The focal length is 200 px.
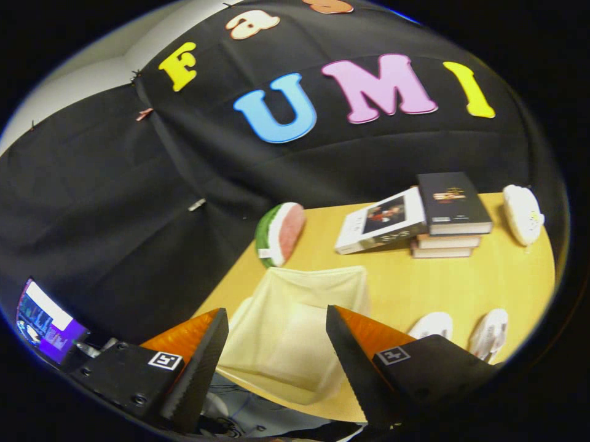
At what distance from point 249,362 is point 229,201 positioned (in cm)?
89.8

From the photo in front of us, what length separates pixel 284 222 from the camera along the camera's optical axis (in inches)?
26.04

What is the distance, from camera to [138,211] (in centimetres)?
79.8

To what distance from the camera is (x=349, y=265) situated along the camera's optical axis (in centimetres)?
53.7

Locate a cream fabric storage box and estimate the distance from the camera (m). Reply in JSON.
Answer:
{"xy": [291, 325], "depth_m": 0.419}

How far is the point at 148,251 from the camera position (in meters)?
0.80

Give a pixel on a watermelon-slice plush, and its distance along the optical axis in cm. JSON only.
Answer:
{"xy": [279, 233], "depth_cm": 63.7}

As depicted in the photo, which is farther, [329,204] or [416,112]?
[329,204]

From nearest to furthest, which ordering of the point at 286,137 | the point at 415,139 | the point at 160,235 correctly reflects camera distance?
the point at 415,139 < the point at 286,137 < the point at 160,235

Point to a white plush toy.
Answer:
(523, 213)

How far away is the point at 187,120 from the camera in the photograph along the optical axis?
0.80 m

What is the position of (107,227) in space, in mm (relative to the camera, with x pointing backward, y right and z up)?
(-655, -891, -23)

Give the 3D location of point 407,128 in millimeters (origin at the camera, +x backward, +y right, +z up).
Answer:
(-568, 411, 381)

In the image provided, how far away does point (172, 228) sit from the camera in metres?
0.93

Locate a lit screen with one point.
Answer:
(46, 320)

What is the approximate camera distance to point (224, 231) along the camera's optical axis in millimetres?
1122

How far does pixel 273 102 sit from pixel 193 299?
3.760ft

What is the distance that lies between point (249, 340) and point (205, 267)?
2.628ft

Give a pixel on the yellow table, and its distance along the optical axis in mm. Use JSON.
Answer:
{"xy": [431, 282], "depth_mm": 367}

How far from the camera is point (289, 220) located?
2.224 feet

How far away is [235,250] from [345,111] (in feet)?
3.27

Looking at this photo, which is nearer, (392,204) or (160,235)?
(392,204)
